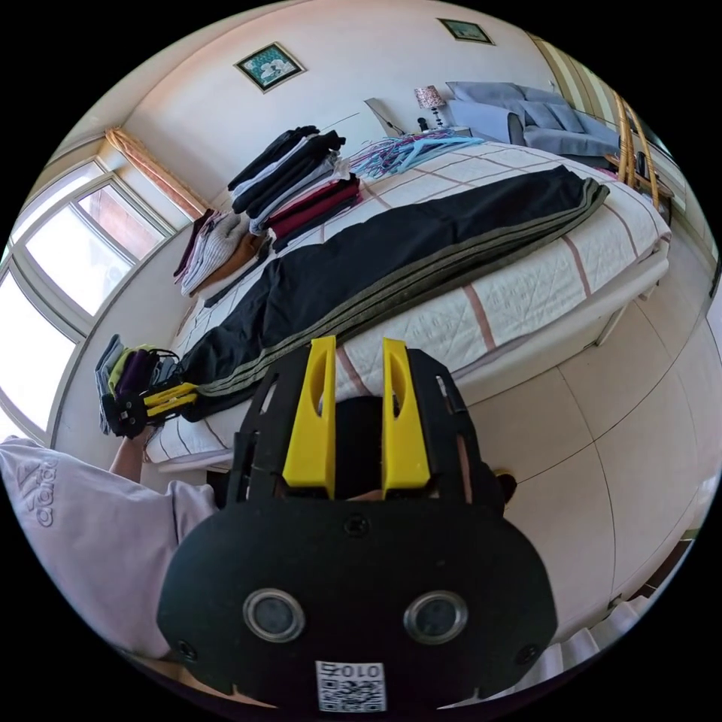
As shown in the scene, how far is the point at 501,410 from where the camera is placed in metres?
0.616

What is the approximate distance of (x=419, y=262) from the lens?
0.828ft

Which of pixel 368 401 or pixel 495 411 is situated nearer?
pixel 368 401

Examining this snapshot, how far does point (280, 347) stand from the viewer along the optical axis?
311 mm

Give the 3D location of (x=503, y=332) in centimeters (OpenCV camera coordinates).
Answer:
(18.3, -4.9, 23.4)

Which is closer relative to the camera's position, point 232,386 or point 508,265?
point 508,265

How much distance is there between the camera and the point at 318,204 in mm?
508

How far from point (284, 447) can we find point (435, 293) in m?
0.245

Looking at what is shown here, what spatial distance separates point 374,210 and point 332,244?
179 mm

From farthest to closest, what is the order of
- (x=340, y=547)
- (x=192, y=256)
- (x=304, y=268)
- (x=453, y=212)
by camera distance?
(x=192, y=256), (x=304, y=268), (x=453, y=212), (x=340, y=547)

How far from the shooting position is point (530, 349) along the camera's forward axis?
0.821 feet

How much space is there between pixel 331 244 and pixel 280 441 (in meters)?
0.419

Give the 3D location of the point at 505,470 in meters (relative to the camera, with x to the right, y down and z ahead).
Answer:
(0.453, 0.317, 0.528)

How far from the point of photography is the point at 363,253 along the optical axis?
32.6 centimetres

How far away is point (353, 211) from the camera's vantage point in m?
0.504

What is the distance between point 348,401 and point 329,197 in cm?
58.7

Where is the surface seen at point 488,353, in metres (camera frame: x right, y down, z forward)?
(0.169, -0.021, 0.251)

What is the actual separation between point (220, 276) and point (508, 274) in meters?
0.874

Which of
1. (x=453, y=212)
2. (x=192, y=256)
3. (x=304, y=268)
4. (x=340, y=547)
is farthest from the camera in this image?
(x=192, y=256)

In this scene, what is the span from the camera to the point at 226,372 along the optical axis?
1.192 ft

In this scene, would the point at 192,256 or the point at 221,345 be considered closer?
the point at 221,345

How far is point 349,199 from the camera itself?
0.498 m

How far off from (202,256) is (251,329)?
0.544 m
